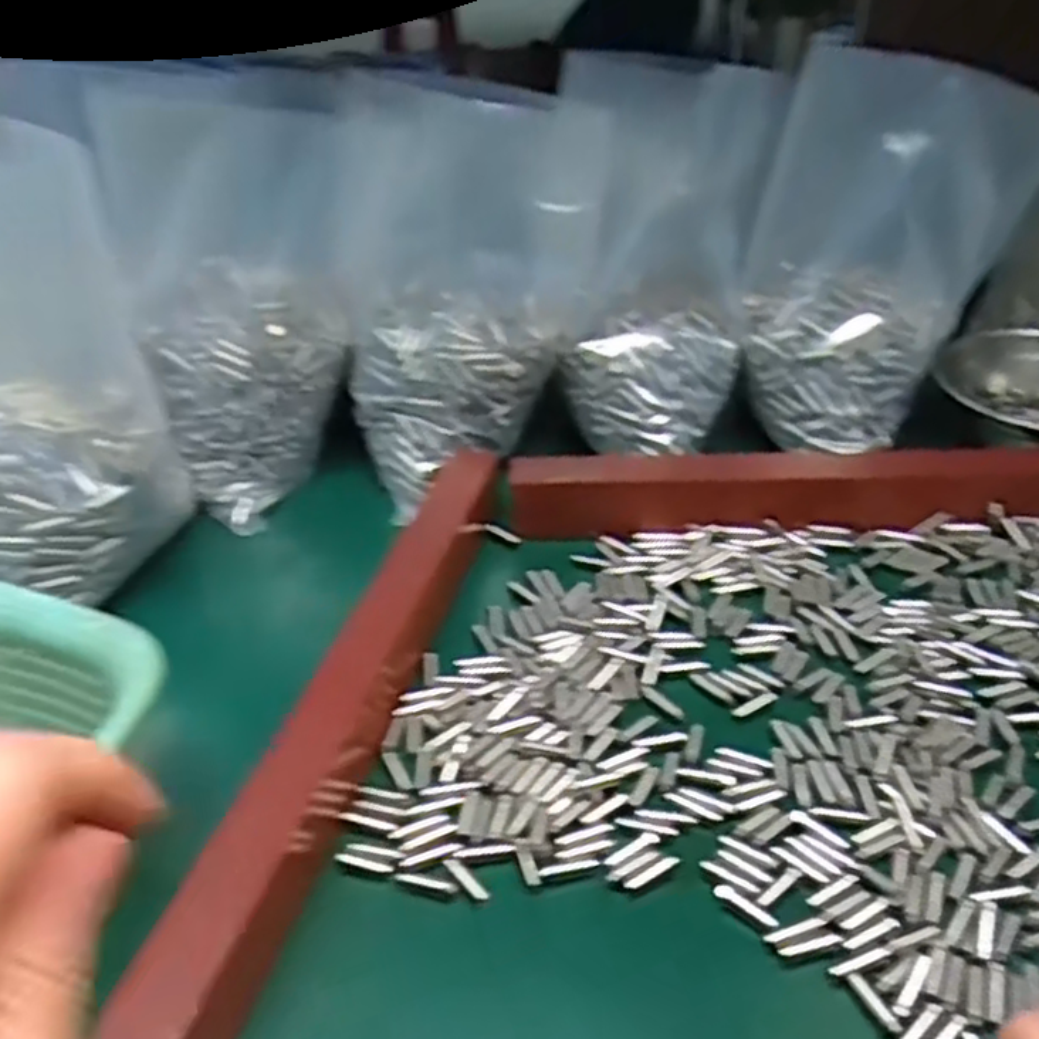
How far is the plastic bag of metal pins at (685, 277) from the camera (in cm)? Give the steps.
Edge pixels: (678, 59), (634, 454)
Real size: about 21.7 cm
Apparent size = sqrt((678 - 634)^2 + (454 - 59)^2) = 397 px
Focal length: about 990 px
Distance = focal length * real size / apparent size = 990 * 21.7 / 397 = 54.1 cm
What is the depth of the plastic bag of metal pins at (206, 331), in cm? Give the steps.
Edge pixels: (203, 78), (234, 534)
Real size: about 25.2 cm
Apparent size = sqrt((234 - 203)^2 + (534 - 78)^2) = 457 px
Distance = focal length * real size / apparent size = 990 * 25.2 / 457 = 54.6 cm
